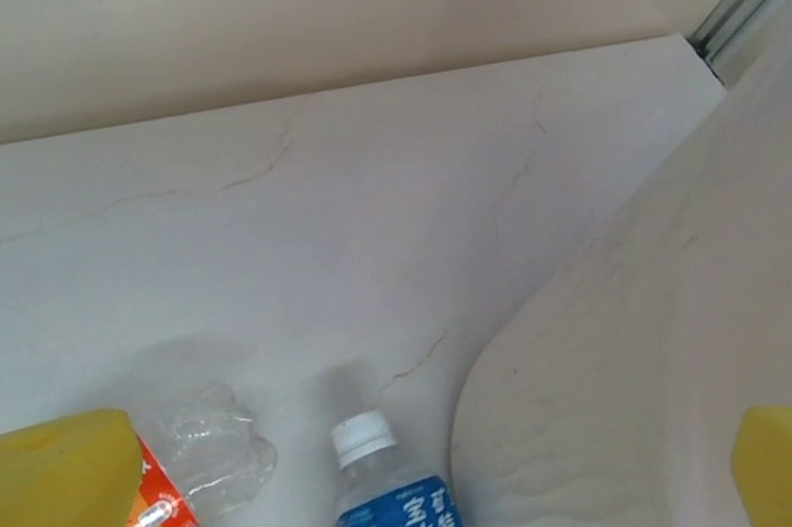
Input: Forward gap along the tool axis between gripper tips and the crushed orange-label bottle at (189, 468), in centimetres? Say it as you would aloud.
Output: twelve centimetres
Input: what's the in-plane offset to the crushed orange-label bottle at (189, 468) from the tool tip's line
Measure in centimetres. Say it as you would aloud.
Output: left: eleven centimetres, then down: fifteen centimetres
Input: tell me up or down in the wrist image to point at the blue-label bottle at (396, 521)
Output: down
